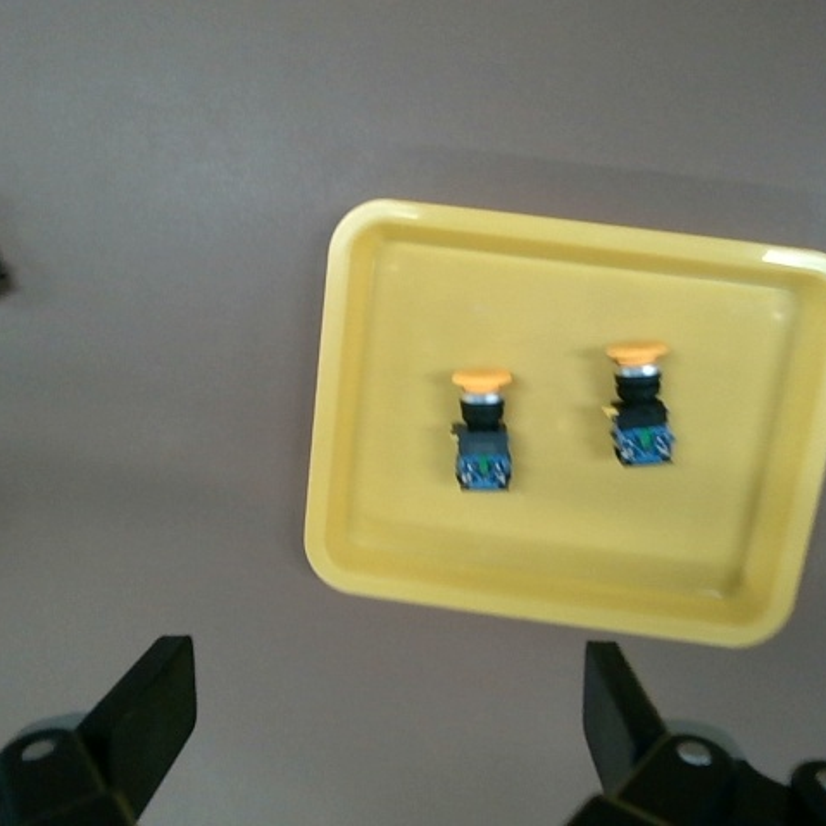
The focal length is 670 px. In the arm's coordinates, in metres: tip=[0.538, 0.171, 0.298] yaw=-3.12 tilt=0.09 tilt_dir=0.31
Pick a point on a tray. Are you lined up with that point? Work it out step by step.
Tray: pixel (402, 516)
Going straight down, the gripper lands at: (455, 445)
Offset right in the image ≈ -0.041 m
Offset up in the image ≈ -0.058 m
Image right, in the arm's axes = (cos(yaw), sin(yaw)) = (cos(-3.12), sin(-3.12)) = (-1.000, -0.022)
Image up, in the arm's axes = (-sin(yaw), cos(yaw)) = (0.022, -1.000)
Move = offset right × image right + offset up × image up = -0.041 × (-1.000, -0.022) + (-0.058) × (0.022, -1.000) = (0.040, 0.059) m
Target = tip + move = (0.538, 0.171) + (0.040, 0.059) = (0.578, 0.230) m
Distance to move = √(0.040² + 0.059²) = 0.071 m
Lined up (within 0.02 m)? 0.071 ≥ 0.02, so no
